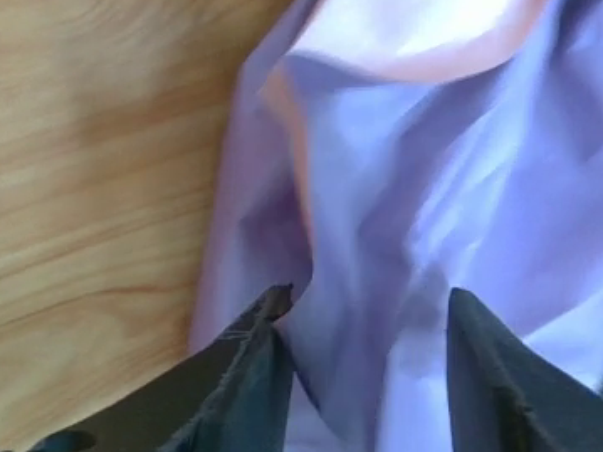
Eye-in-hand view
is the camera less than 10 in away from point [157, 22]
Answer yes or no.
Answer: Yes
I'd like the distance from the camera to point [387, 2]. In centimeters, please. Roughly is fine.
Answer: 14 cm
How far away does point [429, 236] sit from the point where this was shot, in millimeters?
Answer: 133 mm
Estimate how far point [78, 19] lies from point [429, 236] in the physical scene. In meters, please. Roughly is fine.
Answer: 0.10 m
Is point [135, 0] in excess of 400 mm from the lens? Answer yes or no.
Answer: No
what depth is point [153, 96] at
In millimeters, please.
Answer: 181 mm
